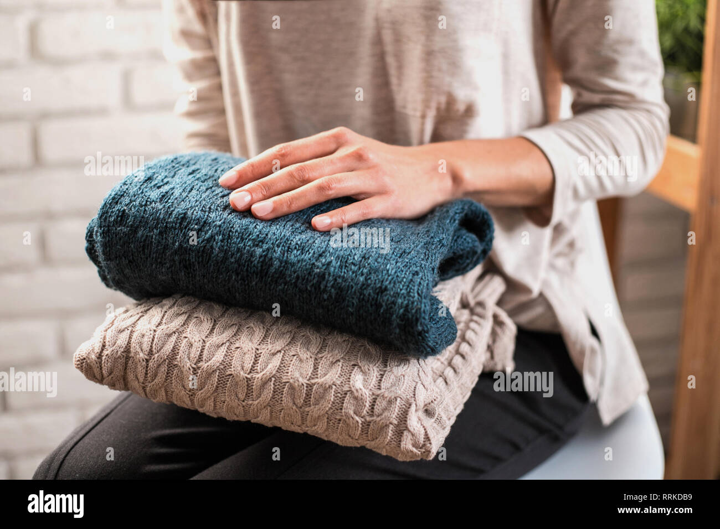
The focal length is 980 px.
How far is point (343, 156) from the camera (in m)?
0.724
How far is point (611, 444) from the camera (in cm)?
84.8
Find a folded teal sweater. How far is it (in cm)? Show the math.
Position in the image: (284, 253)
Edge pixels: (91, 222), (472, 268)
Span in the image = √((472 - 91)² + (268 - 222)²) = 384 px
Real span ≈ 26.2 cm
Distance = focal length · real span / span in the image = 980 · 26.2 / 384 = 66.9 cm
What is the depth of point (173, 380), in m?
0.676
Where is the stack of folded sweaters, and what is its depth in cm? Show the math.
Position in the image: (294, 311)
Edge pixels: (99, 271), (510, 354)
Span in the image = √((510 - 99)² + (354 - 271)²) = 419 px
Real span ≈ 28.8 cm
Distance = focal length · real span / span in the image = 980 · 28.8 / 419 = 67.4 cm
